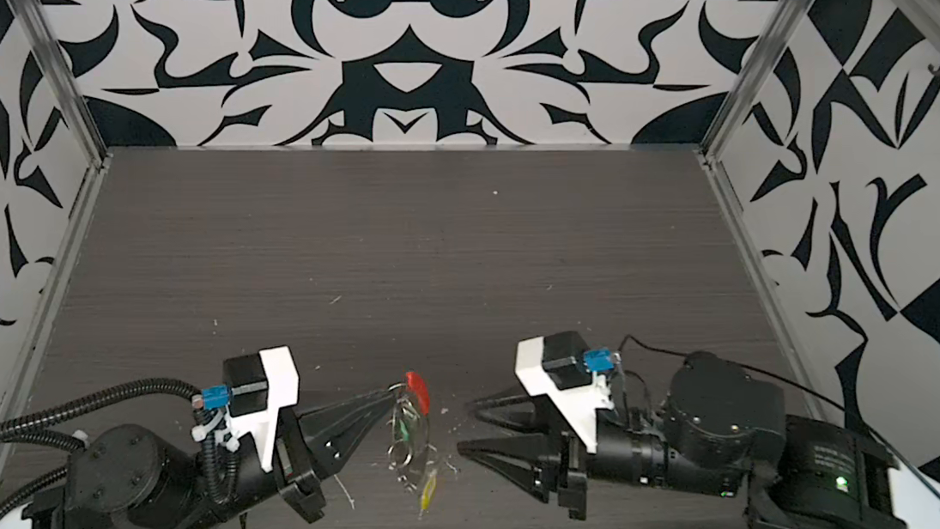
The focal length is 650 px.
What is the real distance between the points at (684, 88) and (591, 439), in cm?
89.1
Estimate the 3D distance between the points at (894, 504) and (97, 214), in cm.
116.4
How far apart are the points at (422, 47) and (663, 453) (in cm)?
79.7
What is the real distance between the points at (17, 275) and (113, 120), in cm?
34.7
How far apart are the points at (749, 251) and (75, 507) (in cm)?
112.2
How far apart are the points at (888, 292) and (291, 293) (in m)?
0.82
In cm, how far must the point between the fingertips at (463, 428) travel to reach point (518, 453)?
6.4
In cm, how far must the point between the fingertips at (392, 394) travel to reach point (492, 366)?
9.3
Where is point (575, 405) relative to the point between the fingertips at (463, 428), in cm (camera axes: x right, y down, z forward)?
8.2, -3.1, -4.1
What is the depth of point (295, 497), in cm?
46.0
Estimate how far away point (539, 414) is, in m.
0.54
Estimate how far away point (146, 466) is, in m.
0.42
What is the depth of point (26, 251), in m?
1.05
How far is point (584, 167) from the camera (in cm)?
124.2
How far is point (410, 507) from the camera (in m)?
0.83
